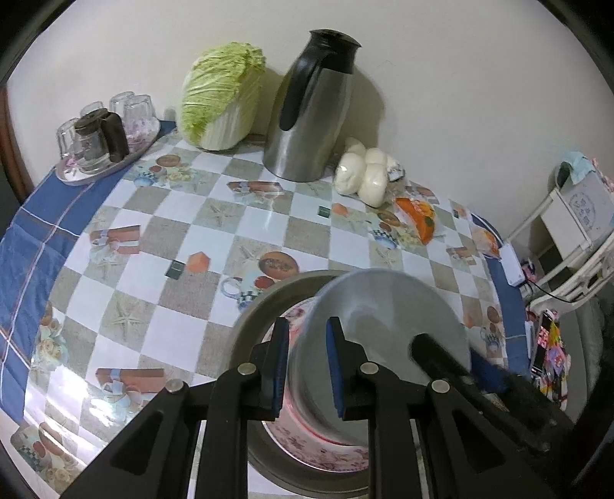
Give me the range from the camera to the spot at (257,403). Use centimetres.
6.7 centimeters
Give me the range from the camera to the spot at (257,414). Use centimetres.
6.6 centimeters
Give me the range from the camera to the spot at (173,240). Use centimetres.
27.9 centimeters
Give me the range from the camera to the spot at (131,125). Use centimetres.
34.3 centimeters
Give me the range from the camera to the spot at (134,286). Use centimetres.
23.2 centimeters
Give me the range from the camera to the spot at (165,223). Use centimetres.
28.8 centimeters
